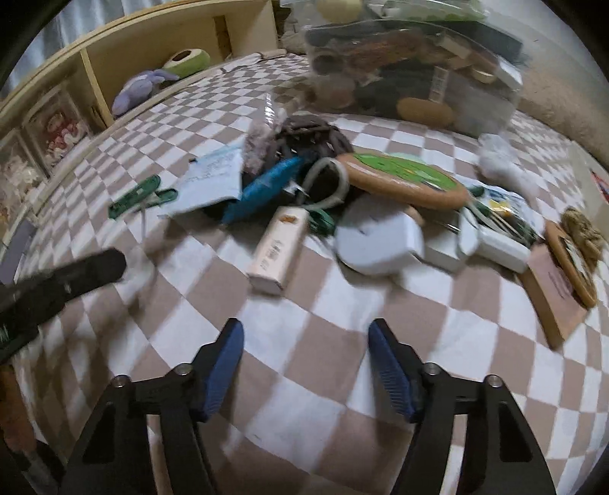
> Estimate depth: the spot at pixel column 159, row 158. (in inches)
~9.6 in
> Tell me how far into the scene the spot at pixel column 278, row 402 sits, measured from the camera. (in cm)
~9.8 cm
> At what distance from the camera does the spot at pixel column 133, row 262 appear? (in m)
~0.151 m
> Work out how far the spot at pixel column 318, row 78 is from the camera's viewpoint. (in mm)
~275 mm
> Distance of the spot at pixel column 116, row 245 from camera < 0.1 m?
No
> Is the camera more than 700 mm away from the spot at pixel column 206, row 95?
No
